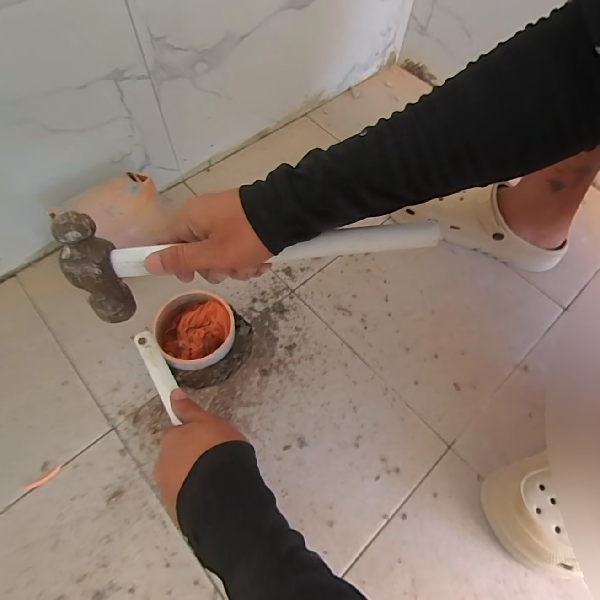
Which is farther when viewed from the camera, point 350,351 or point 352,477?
point 350,351

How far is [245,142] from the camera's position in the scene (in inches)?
27.07

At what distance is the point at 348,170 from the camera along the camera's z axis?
0.27m

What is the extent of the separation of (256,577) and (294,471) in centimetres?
21.1

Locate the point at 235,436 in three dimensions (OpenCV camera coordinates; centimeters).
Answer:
(-5.5, 11.7, 31.0)

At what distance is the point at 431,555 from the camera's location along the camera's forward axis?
40.1 centimetres

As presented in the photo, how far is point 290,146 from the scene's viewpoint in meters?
0.76

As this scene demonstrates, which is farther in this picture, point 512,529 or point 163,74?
point 163,74

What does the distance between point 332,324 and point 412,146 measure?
0.983 feet

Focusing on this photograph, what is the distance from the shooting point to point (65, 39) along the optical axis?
1.311 feet

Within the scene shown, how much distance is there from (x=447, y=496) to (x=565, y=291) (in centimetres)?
36.9

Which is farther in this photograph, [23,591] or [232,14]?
[232,14]

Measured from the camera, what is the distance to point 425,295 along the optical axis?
559mm

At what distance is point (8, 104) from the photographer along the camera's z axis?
1.323ft

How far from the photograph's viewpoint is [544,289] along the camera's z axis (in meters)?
0.57

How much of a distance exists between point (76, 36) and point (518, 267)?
2.224ft

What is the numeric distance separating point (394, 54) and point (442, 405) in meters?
0.76

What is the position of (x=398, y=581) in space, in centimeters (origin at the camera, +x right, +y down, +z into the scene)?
(10.9, 31.2, 40.1)

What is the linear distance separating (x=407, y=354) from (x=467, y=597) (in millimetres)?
273

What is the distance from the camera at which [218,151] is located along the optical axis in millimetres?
658

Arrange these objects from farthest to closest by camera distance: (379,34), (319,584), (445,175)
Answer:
(379,34) > (445,175) > (319,584)

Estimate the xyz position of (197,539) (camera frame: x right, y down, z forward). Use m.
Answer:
(-0.078, 0.183, 0.277)

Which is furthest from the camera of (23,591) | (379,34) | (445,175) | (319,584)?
(379,34)
